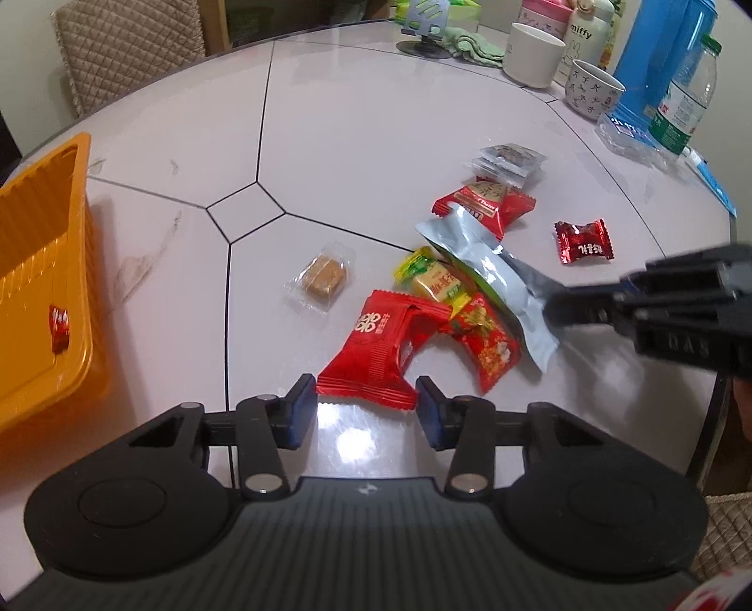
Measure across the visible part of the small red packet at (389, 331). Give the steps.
Physical size: about 5.3 cm
Edges: (363, 398), (405, 294)
Size in pixels = sqrt((405 - 363)^2 + (398 - 294)^2) = 112 px
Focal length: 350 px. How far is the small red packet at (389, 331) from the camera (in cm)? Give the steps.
Distance = focal length * physical size / size in pixels = 350 * 5.3 / 112 = 16.6 cm
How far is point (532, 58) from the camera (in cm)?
36.4
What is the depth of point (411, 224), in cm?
23.9
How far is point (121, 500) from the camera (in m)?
0.04
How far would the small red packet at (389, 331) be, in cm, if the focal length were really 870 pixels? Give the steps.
Distance = focal length * physical size / size in pixels = 870 * 5.3 / 112 = 41.2 cm
